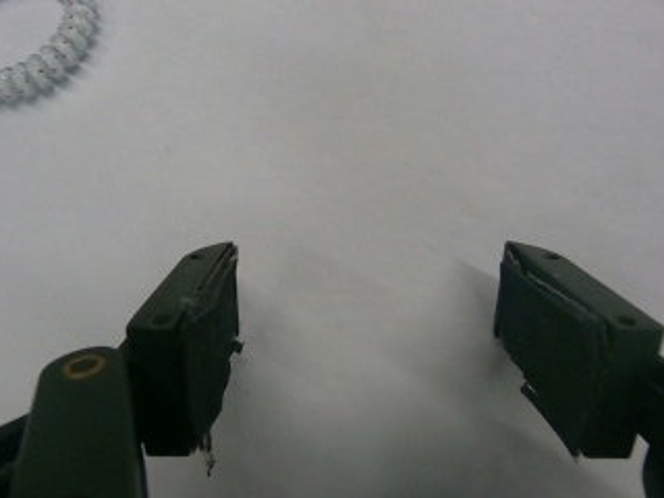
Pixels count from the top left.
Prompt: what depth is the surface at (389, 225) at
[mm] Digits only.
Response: 122

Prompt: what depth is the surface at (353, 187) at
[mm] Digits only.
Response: 125

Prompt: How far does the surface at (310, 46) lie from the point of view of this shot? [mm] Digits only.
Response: 136

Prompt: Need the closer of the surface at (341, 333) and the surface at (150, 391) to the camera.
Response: surface at (150, 391)

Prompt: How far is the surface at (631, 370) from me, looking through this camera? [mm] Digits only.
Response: 65

